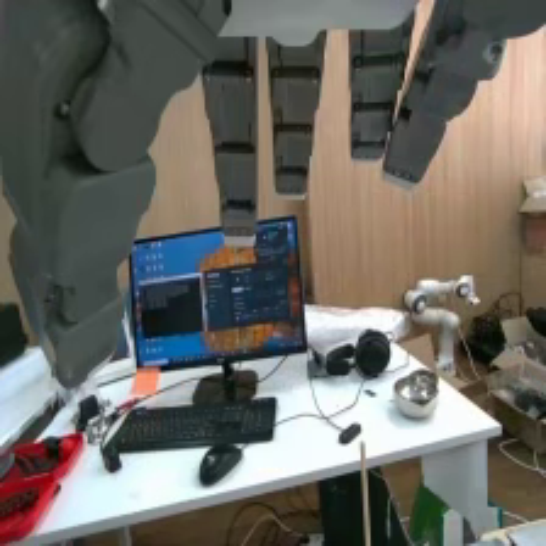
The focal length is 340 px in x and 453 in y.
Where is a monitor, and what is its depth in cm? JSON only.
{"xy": [198, 301], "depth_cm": 104.5}
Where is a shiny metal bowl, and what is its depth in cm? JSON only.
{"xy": [415, 396], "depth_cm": 82.1}
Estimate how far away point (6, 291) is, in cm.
248.8
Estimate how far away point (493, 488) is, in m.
1.671
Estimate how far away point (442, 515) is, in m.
1.026
